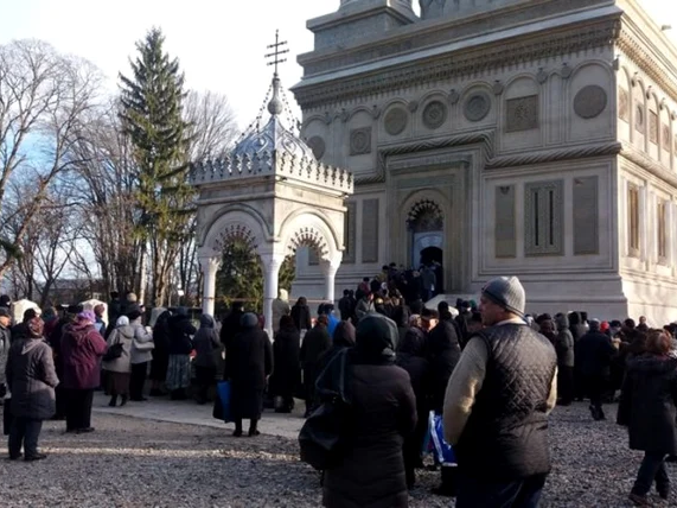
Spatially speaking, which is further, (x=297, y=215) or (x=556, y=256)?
(x=556, y=256)

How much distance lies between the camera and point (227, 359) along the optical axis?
9.75m

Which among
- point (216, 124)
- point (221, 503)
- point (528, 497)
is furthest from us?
point (216, 124)

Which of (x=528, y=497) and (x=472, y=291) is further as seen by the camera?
(x=472, y=291)

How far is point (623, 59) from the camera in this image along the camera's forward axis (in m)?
23.2

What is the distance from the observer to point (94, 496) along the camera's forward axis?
6.81 metres

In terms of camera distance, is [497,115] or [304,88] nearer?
[497,115]

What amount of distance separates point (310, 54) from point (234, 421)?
864 inches

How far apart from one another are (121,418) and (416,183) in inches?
663

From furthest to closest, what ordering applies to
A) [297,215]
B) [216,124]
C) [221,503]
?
[216,124] > [297,215] > [221,503]

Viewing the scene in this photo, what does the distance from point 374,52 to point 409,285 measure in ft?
34.9

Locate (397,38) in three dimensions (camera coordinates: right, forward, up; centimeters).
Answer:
(216, 2726, 784)

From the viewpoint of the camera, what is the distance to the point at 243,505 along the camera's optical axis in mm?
6543

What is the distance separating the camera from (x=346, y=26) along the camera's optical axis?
29597 millimetres

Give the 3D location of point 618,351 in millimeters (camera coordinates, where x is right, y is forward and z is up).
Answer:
(5313, 14092, -1858)

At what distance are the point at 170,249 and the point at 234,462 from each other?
29.4 metres

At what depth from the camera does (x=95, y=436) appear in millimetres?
9934

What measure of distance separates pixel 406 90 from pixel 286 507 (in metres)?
22.1

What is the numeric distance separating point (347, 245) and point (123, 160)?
45.8 feet

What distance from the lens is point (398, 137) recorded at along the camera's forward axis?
2710cm

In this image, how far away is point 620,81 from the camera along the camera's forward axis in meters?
22.9

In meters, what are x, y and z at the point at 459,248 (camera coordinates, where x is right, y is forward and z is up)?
(4.11, 25.34, 0.18)

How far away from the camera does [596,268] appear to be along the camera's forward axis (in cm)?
2233
